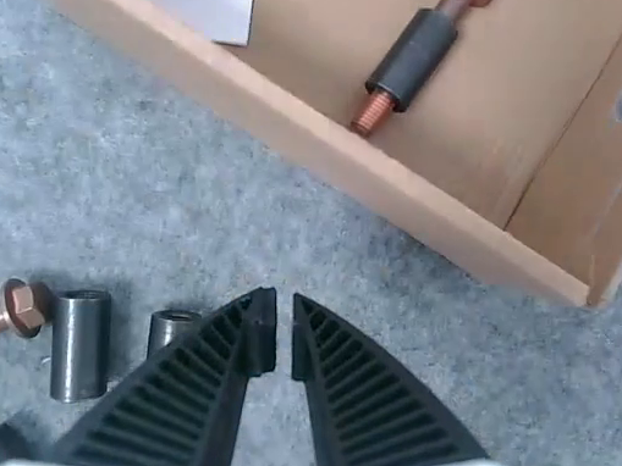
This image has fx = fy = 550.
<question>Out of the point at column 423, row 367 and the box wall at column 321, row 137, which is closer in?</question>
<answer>box wall at column 321, row 137</answer>
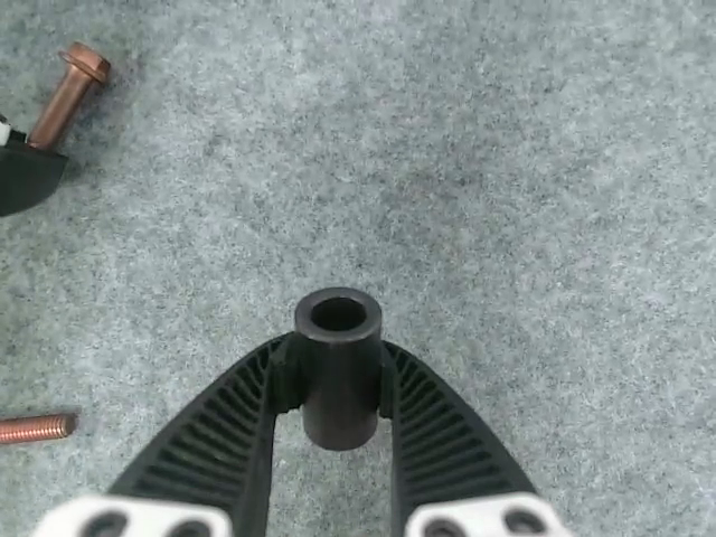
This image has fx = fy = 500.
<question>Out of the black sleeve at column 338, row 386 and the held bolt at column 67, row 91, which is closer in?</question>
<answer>black sleeve</answer>
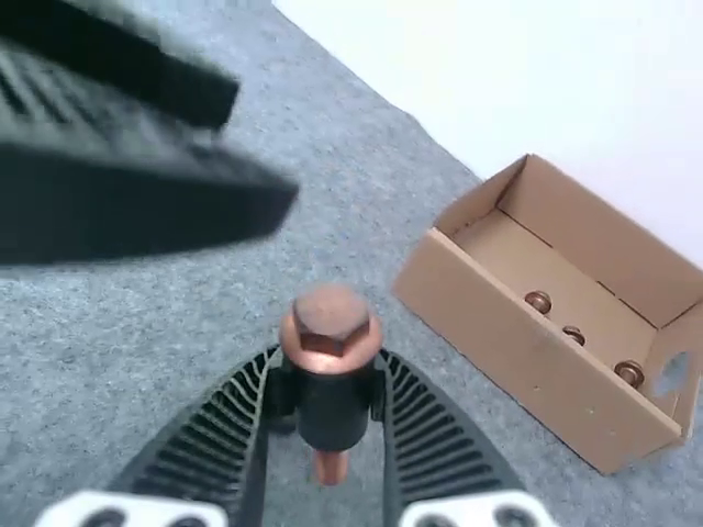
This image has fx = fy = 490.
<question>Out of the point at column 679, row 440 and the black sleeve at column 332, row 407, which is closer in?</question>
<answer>black sleeve at column 332, row 407</answer>
